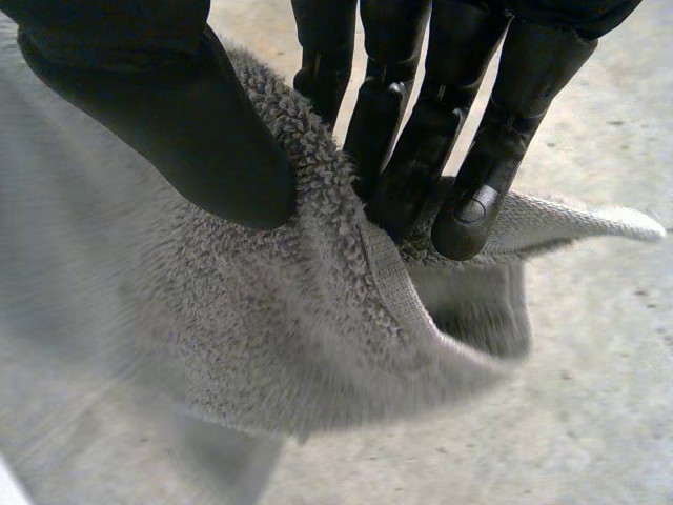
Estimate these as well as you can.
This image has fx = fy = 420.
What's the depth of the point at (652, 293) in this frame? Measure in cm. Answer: 63.1
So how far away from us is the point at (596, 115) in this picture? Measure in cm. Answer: 75.0
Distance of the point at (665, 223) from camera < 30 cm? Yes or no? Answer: No
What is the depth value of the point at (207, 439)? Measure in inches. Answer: 22.7
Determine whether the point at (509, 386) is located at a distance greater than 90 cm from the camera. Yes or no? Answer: No
